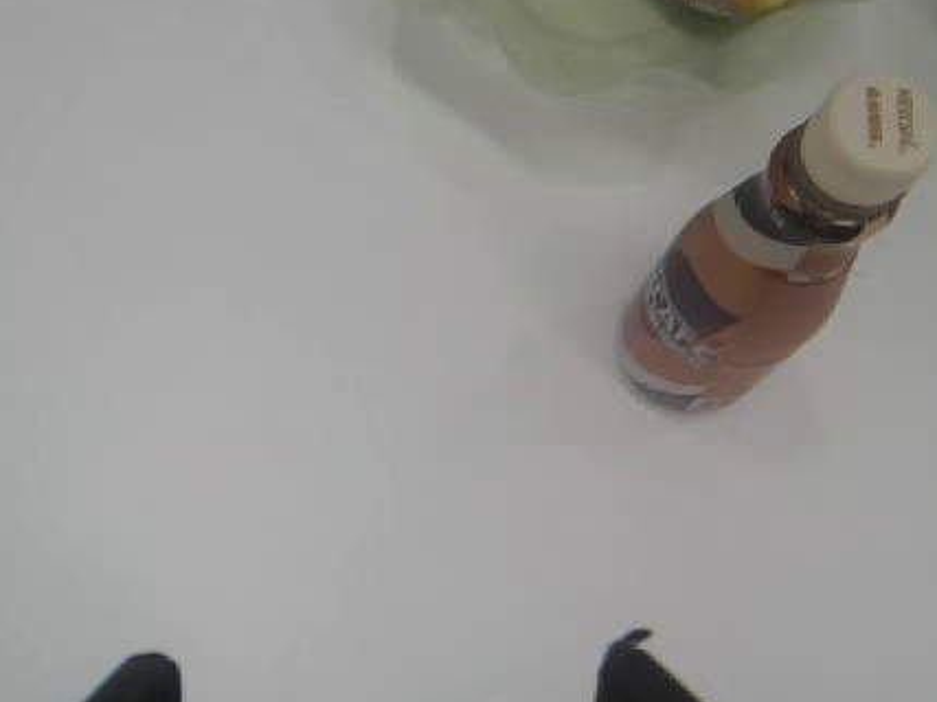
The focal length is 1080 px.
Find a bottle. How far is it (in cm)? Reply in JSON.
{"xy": [749, 281], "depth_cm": 33.8}
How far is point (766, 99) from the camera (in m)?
0.471
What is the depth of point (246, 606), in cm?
41.0
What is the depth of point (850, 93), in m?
0.283
